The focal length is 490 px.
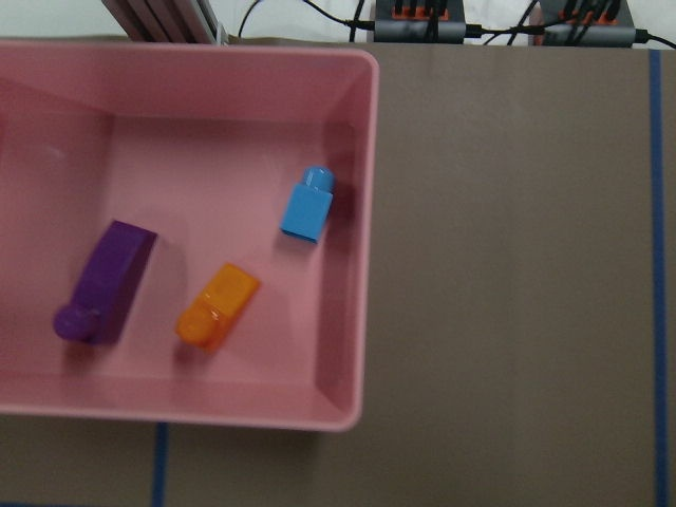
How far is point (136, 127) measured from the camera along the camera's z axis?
0.417 metres

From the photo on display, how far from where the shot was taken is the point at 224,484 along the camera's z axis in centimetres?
38.2

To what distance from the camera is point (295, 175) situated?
410 mm

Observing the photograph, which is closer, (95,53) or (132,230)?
(95,53)

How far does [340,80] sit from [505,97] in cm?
15.7

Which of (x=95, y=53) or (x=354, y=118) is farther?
(x=354, y=118)

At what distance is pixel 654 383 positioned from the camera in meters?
0.388

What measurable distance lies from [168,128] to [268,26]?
0.664 ft

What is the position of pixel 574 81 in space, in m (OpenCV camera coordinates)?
(0.201, -0.146, 0.418)

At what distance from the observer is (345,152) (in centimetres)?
41.1

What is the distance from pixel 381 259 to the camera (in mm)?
401

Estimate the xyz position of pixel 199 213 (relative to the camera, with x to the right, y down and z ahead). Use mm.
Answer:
(-117, -32, 407)

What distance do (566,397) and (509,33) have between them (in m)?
0.366

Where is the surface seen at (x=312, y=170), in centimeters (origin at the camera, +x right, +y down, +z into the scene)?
(-2.1, -6.4, 38.5)

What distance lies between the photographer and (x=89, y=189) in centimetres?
41.1

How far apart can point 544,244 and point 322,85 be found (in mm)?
219

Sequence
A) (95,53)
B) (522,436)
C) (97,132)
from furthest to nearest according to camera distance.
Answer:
1. (97,132)
2. (522,436)
3. (95,53)

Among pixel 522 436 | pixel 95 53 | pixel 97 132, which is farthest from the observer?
pixel 97 132

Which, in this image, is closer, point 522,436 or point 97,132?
point 522,436

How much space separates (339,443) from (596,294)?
0.239m

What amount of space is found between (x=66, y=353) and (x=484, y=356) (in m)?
0.338

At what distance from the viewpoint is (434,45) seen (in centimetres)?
42.2

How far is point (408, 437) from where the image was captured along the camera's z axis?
385 millimetres
